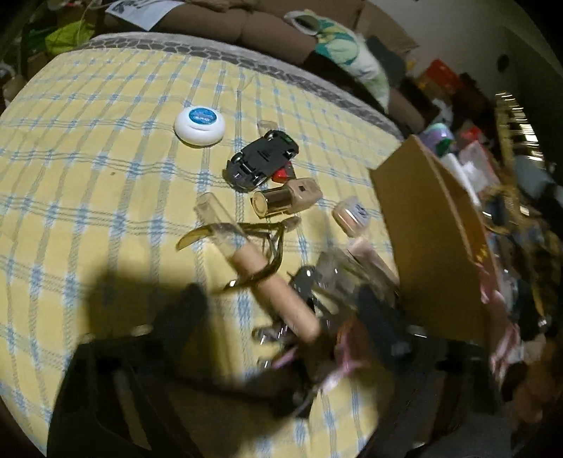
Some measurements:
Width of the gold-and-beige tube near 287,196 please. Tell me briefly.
Somewhere near 2.5 centimeters.
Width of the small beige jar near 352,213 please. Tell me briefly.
3.8 centimeters, roughly.
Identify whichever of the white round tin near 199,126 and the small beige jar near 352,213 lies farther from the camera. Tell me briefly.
The small beige jar is farther.
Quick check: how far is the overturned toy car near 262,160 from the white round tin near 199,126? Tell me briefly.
About 6.2 centimeters apart.
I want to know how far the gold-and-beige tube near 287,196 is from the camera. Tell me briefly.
Roughly 16.4 centimeters from the viewpoint.
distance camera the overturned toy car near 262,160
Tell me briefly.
The camera is 16.5 centimeters from the overturned toy car near 262,160.
